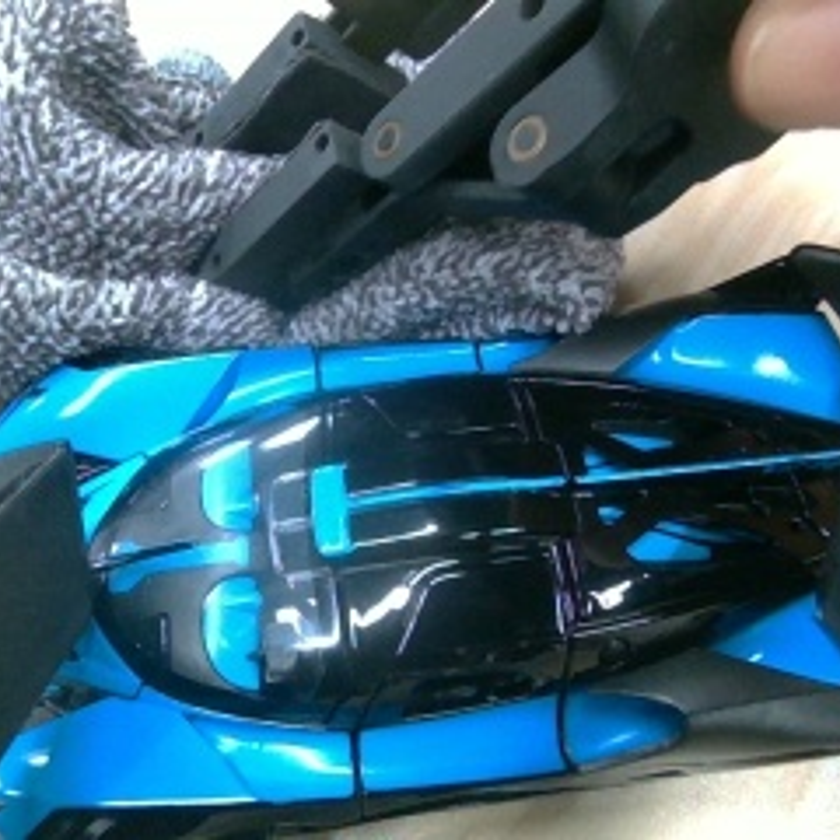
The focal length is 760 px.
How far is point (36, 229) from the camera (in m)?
0.11
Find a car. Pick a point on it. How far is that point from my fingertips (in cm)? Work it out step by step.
Where the fingertips would meet: pixel (447, 464), depth ~ 11.2 cm
Car: pixel (456, 551), depth ~ 8.7 cm
Forward = object depth - fingertip depth = 8.7 - 11.2 = -2.5 cm
Right of the fingertips ~ -0.1 cm
Down from the fingertips ~ 0.9 cm
Total distance = sqrt(forward**2 + right**2 + down**2) = sqrt((-2.5)**2 + (-0.1)**2 + 0.9**2) = 2.7 cm
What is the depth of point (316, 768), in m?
0.09
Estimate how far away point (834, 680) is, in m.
0.09
